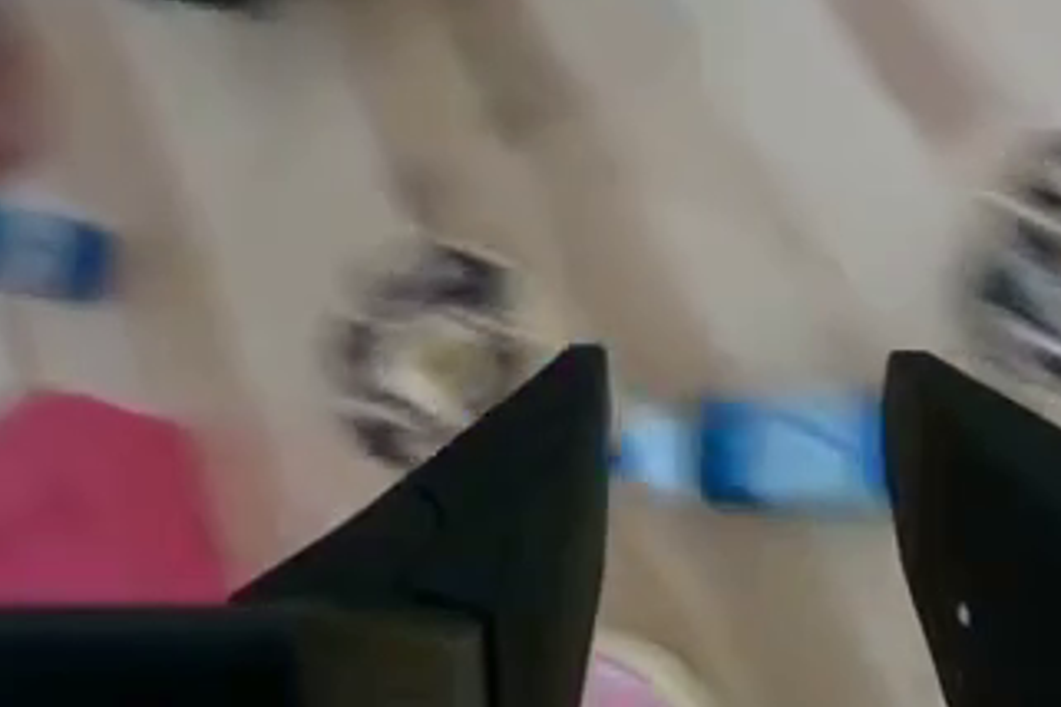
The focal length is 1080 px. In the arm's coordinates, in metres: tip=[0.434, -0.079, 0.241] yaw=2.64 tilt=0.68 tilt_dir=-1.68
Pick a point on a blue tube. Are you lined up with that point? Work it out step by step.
Blue tube: pixel (748, 447)
Where the gripper would land if lowered vertically: (918, 465)
Offset right in the picture ≈ -0.048 m
Offset up in the picture ≈ 0.004 m
Picture right, in the arm's axes = (cos(yaw), sin(yaw)) = (cos(2.64), sin(2.64)) = (-0.877, 0.481)
Picture up, in the arm's axes = (-sin(yaw), cos(yaw)) = (-0.481, -0.877)
Move = offset right * picture right + offset up * picture up = -0.048 * (-0.877, 0.481) + 0.004 * (-0.481, -0.877) = (0.040, -0.027) m
Goal = tip + move = (0.434, -0.079) + (0.040, -0.027) = (0.474, -0.106) m
Length of the move = sqrt(0.040^2 + (-0.027)^2) = 0.048 m
Lined up (within 0.02 m)? 0.048 >= 0.02, so no
